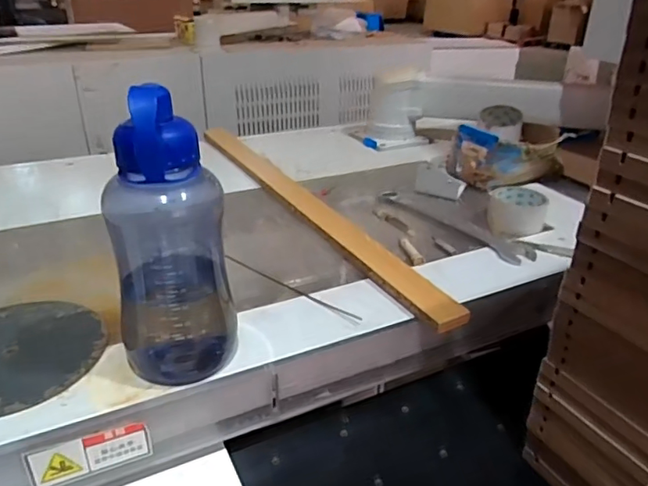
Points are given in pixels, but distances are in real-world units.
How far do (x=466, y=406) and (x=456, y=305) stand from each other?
129 millimetres

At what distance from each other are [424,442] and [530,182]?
545 millimetres

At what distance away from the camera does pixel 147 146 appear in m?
0.392

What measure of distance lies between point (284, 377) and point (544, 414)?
0.258 metres

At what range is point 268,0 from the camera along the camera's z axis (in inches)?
99.29

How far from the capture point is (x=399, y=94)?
3.568 ft

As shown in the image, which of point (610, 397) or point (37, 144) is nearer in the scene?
point (610, 397)

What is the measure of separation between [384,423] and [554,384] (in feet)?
0.648

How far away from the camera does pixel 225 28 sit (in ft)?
7.569

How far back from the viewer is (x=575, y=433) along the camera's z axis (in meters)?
0.489

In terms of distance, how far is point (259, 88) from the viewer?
2.312 meters

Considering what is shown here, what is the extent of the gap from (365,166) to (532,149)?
31.2cm

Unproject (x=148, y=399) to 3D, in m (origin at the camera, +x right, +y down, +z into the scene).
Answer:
(-0.160, 0.144, 0.488)

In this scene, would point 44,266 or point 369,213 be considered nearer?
point 44,266

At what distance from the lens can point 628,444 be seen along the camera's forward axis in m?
0.442

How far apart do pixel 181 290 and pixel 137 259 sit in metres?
0.046

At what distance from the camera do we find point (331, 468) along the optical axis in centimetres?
55.5

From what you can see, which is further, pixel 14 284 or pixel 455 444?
pixel 14 284

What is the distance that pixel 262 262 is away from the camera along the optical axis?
0.761 m

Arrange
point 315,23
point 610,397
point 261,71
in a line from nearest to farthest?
point 610,397, point 261,71, point 315,23

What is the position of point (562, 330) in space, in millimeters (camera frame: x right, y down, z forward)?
(211, 77, 471)

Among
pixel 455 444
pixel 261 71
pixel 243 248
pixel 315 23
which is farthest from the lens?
pixel 315 23

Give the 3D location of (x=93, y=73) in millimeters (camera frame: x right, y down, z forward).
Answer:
(-867, -636, 2003)
